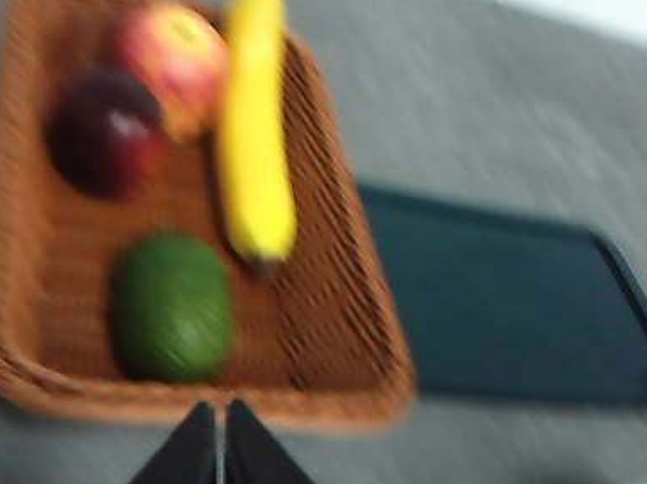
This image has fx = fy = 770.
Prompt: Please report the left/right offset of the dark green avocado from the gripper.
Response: My estimate is 22 mm to the left.

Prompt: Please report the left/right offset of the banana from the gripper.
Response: My estimate is 19 mm to the right.

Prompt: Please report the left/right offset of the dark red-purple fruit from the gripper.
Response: My estimate is 59 mm to the left.

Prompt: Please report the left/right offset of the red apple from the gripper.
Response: My estimate is 28 mm to the left.

